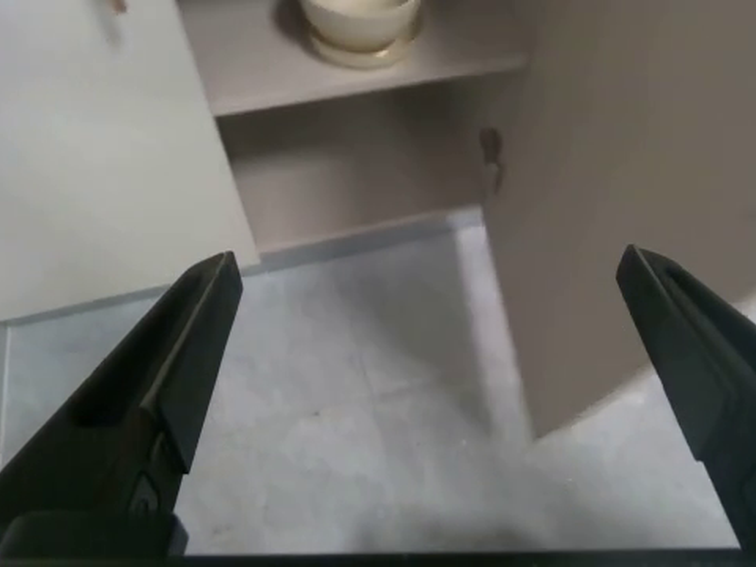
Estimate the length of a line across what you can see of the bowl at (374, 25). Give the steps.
Physical size ~ 10.8 cm
Edges: (312, 25), (410, 25)
Size in the image = 410 - 312 = 98 px
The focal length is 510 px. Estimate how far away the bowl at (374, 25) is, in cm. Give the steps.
Distance from the camera = focal length * physical size / size in the image = 510 * 10.8 / 98 = 56.2 cm
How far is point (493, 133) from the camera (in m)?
0.773
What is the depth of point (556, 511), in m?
0.777
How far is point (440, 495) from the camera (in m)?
0.776
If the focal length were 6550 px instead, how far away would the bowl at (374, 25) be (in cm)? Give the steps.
Distance from the camera = focal length * physical size / size in the image = 6550 * 10.8 / 98 = 721.8 cm
